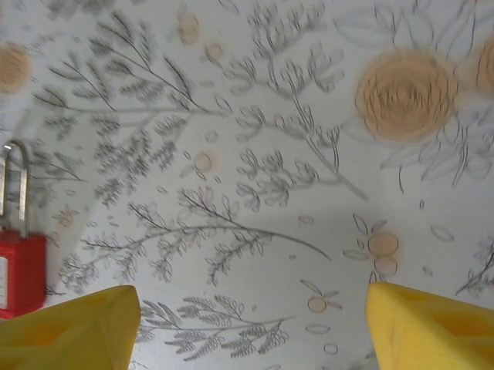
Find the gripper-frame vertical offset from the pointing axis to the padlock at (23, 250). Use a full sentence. In the gripper's own frame, the vertical correction needed to align with the padlock at (23, 250) is 3.5 cm down.
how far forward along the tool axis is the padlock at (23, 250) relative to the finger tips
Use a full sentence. In the gripper's forward direction, the gap from the tips to the padlock at (23, 250) measures 7.1 cm.
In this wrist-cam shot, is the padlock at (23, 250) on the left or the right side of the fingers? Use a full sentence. Relative to the gripper, the padlock at (23, 250) is on the left.
